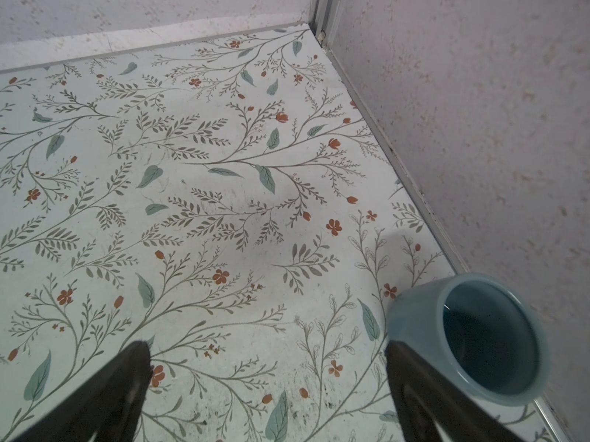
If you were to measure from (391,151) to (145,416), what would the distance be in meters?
0.413

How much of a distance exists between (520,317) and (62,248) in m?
0.389

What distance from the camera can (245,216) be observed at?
0.263 m

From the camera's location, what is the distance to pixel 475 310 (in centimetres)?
22.7

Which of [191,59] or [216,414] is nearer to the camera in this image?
[216,414]

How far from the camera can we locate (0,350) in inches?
7.15

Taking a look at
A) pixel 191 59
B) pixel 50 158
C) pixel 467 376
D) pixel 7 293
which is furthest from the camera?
pixel 191 59

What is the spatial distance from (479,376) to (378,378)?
7.8 cm

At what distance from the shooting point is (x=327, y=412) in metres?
0.212

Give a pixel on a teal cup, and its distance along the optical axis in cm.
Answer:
(470, 337), 24.0 cm

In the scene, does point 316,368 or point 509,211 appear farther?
point 509,211

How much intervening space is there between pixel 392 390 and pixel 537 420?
249mm

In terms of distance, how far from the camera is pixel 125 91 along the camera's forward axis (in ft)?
0.984

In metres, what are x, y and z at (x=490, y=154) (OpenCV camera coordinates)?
(0.199, -0.064, 0.277)

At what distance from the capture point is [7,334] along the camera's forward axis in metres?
0.186

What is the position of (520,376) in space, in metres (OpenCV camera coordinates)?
(0.152, 0.099, 0.189)

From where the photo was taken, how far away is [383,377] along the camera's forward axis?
0.230m

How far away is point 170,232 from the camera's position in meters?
0.242
